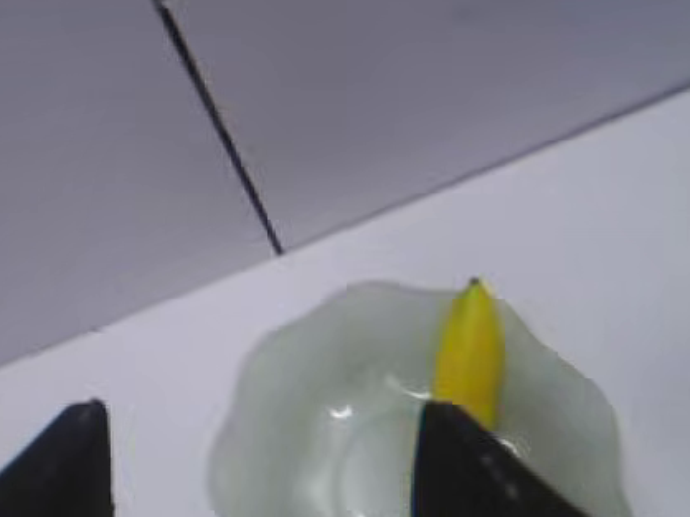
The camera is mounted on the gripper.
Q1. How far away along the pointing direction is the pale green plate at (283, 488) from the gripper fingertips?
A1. Approximately 28.8 cm.

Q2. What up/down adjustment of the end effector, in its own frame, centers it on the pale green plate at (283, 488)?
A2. It's 22.5 cm down in the gripper's frame.

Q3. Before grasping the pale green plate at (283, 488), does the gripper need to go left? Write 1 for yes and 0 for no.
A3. 0

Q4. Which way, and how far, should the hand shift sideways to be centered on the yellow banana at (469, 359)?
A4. Looks like 11.2 cm to the right.

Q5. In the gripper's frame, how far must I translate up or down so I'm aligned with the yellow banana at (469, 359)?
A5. Shift 12.8 cm down.

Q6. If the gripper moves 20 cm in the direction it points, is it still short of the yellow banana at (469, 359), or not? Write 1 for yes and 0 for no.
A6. 1

